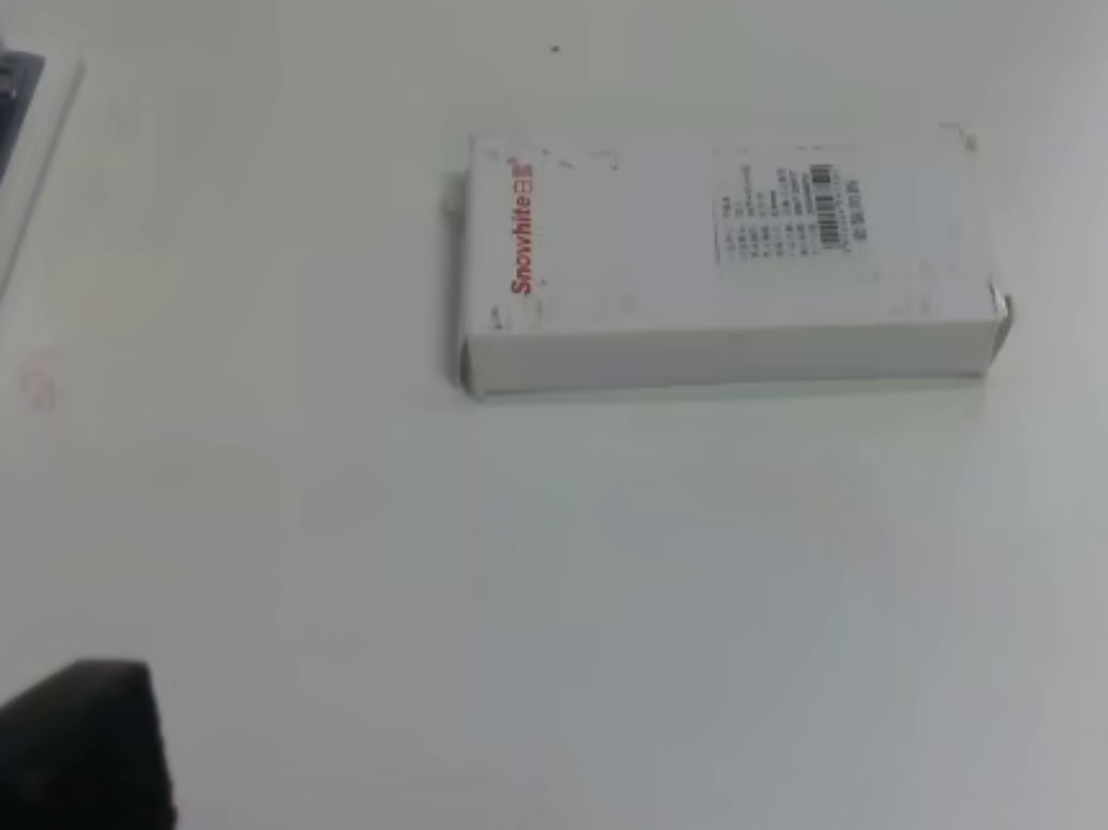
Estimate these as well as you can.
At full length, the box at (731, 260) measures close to 15.1 cm.
